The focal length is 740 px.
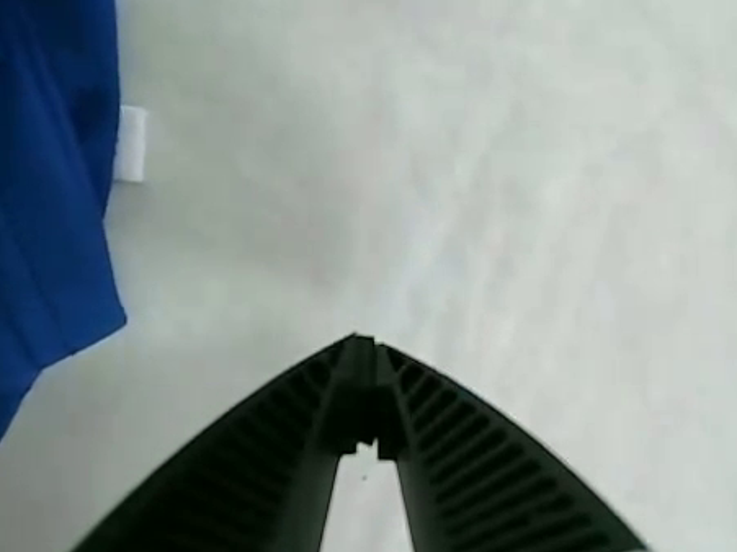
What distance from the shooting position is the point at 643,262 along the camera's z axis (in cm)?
13.4

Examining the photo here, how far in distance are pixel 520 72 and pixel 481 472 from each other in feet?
0.230

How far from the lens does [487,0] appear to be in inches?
4.92

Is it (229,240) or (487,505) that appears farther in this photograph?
(229,240)

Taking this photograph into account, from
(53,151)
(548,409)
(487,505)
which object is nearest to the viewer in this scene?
(487,505)

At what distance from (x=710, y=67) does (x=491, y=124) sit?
0.127 feet

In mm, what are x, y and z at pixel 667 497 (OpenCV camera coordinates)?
(60, 44, 146)

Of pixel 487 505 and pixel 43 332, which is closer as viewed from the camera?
pixel 487 505

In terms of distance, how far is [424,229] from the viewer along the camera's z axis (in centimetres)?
13.6

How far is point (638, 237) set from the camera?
0.437 ft

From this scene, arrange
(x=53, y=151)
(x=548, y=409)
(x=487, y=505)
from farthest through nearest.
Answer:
(x=548, y=409) > (x=53, y=151) > (x=487, y=505)

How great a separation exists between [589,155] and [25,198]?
96mm

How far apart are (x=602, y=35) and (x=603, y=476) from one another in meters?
0.084

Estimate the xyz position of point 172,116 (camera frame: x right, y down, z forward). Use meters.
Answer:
(-0.035, -0.029, 0.135)

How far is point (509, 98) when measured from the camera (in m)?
0.129

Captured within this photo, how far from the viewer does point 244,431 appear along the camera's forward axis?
10.4 centimetres

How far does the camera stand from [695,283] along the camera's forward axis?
0.134 m

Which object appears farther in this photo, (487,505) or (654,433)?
(654,433)

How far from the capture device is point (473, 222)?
13.5cm

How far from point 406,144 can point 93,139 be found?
5.4 cm

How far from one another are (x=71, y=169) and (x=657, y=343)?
0.109 metres

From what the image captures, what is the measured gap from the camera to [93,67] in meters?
0.124

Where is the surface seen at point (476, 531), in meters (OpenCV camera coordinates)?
(0.013, 0.030, 0.086)
